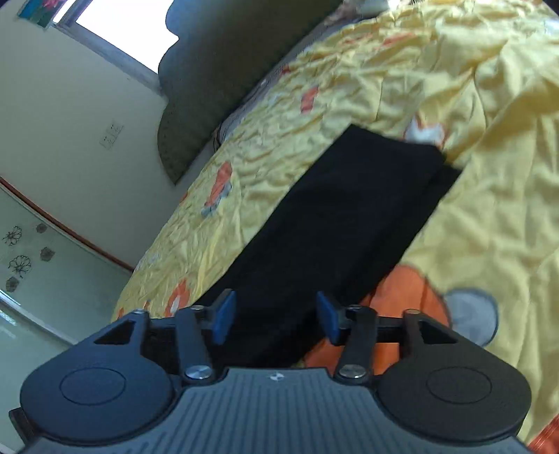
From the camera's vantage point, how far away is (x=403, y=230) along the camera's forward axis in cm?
15.3

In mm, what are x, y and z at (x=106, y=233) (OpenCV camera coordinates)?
(-1180, -4, 1537)

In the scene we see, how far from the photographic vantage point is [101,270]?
4.783ft

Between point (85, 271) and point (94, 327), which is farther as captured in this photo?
point (85, 271)

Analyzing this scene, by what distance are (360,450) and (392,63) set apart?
0.362m

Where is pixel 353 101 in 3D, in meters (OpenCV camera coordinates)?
(0.095, -0.166, 0.288)

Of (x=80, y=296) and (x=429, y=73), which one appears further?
(x=80, y=296)

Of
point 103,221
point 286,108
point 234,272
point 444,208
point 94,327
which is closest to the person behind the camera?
point 444,208

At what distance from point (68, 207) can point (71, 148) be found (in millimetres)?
412

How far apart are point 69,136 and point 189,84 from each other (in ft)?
2.799

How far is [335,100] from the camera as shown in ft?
1.101

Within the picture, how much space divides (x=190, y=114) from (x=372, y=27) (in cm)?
116.6

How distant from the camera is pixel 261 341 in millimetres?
175

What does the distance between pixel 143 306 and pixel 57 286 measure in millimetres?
1053

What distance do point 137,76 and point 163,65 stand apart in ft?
0.609

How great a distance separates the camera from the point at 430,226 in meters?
0.140

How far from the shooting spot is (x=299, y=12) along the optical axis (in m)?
1.165

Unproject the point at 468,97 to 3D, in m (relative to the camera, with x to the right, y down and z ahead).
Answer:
(0.155, -0.110, 0.147)

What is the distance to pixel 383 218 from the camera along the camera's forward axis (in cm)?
16.8

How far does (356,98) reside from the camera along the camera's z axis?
0.283 m

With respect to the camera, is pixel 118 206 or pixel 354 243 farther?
pixel 118 206

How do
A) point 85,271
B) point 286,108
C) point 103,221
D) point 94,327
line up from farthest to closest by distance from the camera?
point 103,221 > point 85,271 > point 94,327 > point 286,108

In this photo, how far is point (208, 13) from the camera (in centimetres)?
105.1
